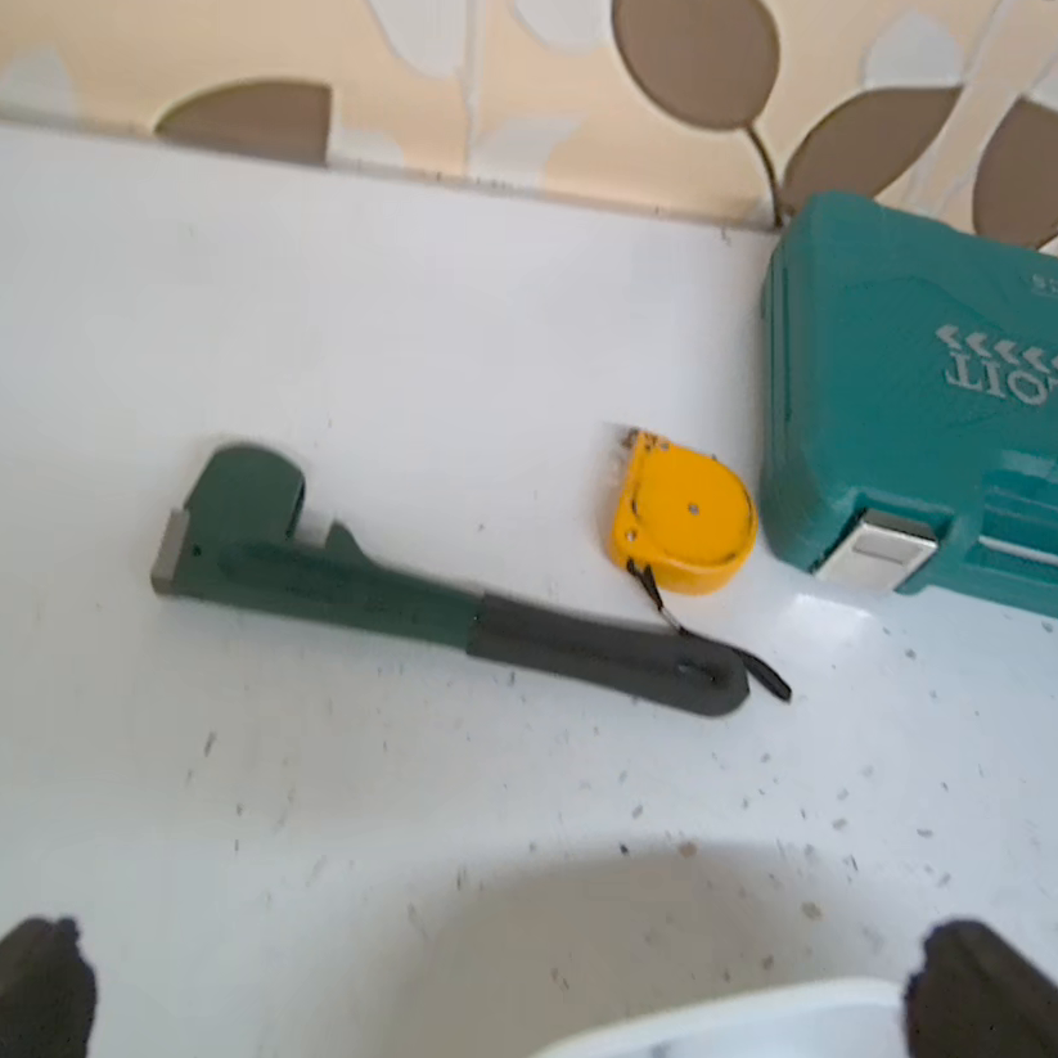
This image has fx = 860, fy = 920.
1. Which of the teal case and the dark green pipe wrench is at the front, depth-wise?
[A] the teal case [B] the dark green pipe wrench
[B]
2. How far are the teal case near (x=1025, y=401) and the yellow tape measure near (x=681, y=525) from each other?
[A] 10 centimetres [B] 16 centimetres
[B]
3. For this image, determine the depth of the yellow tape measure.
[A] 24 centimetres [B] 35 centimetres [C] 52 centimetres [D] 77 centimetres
[B]
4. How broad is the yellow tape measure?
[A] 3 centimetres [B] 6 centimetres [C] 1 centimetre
[B]
